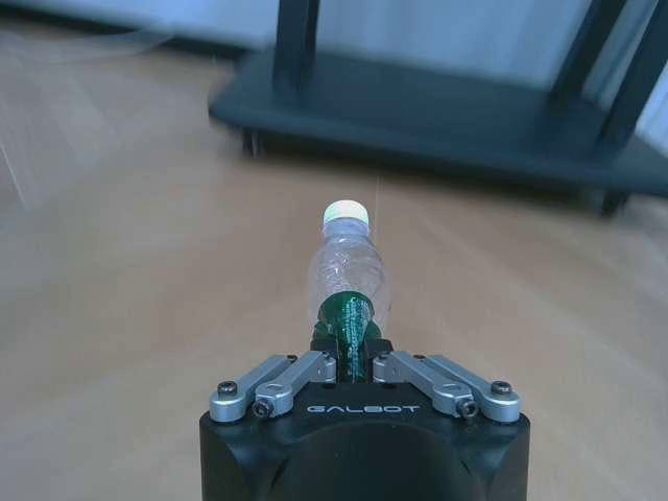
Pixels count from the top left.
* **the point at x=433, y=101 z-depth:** 70.2 cm
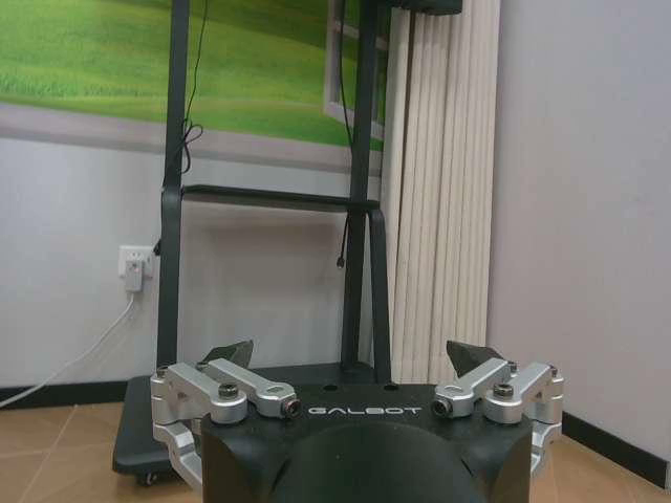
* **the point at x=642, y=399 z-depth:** 93.7 cm
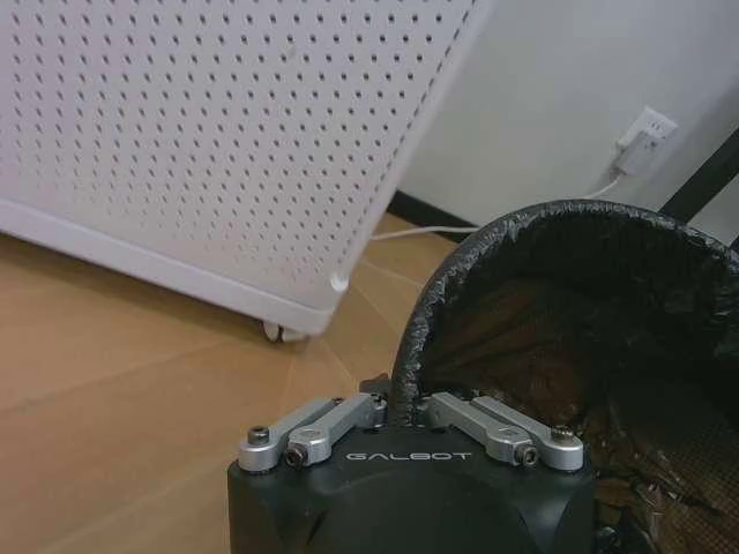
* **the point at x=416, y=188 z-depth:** 101.5 cm
